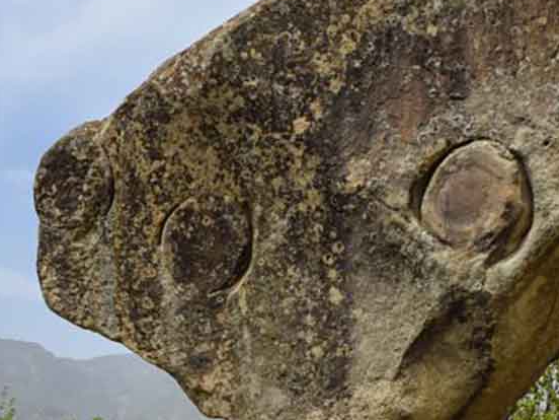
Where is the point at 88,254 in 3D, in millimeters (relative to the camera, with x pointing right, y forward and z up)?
(-3379, 16149, -790)

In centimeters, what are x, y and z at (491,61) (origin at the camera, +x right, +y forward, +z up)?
(301, 1274, 210)

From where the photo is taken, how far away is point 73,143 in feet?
53.8

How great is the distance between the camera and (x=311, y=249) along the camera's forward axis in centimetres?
1380

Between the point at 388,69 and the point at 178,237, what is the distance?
4.48 meters

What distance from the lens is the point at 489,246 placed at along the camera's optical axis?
41.3 feet

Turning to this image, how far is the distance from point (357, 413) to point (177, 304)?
11.9 ft

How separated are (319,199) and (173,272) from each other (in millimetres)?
3029

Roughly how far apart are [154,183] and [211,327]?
260cm

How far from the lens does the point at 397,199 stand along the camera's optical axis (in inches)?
520

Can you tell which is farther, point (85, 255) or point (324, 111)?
point (85, 255)

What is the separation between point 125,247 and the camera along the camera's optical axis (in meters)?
15.7

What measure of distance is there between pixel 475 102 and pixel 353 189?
2.16 metres

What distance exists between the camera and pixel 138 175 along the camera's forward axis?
15.4 m

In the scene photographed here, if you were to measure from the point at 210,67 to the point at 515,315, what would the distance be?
604 cm

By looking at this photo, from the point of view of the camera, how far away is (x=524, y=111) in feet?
41.0

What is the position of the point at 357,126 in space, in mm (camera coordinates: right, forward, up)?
(1180, 13514, 1248)

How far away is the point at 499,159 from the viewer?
41.1 feet

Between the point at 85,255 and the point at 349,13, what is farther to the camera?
the point at 85,255

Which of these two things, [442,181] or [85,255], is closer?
[442,181]

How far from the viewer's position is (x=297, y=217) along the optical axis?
13.9 m
